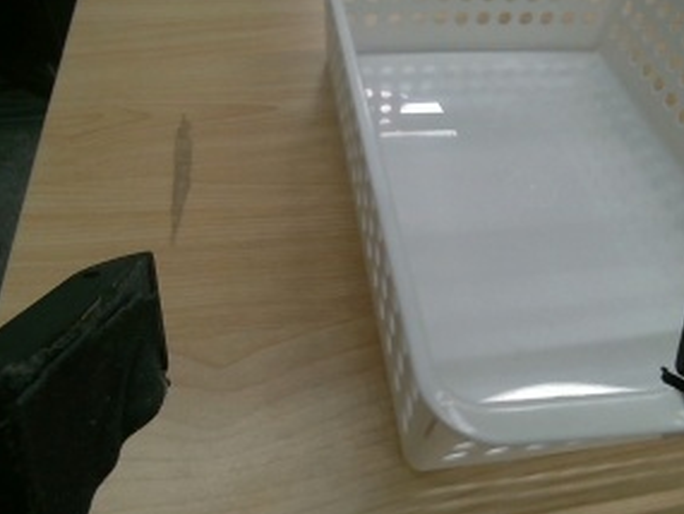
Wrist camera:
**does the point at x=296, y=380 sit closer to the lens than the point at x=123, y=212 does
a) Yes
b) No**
a

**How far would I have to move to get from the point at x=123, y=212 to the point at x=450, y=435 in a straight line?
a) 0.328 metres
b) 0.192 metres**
b

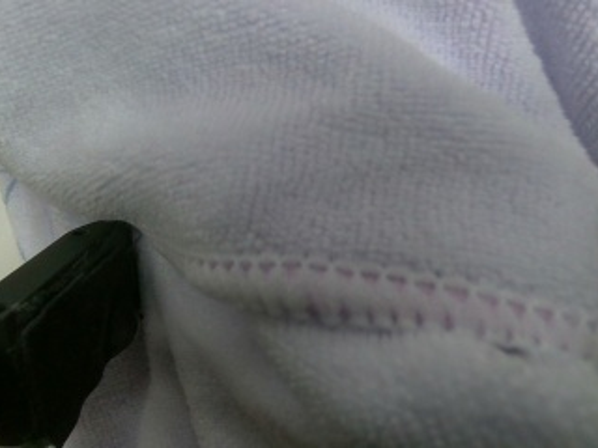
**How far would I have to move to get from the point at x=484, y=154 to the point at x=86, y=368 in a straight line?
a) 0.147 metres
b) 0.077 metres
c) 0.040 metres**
b

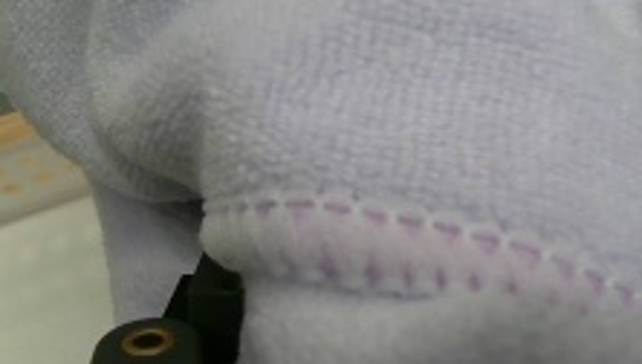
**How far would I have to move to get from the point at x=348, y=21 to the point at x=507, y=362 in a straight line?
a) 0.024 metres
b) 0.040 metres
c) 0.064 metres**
b

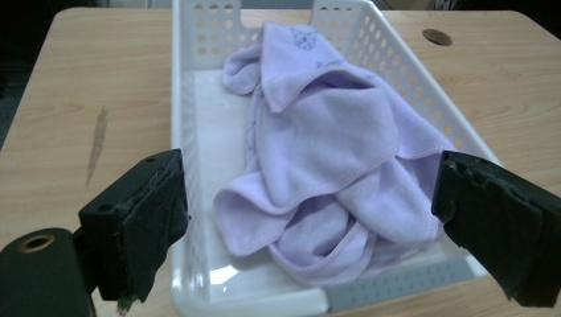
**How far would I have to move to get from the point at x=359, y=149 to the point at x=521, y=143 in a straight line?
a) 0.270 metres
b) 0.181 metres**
a

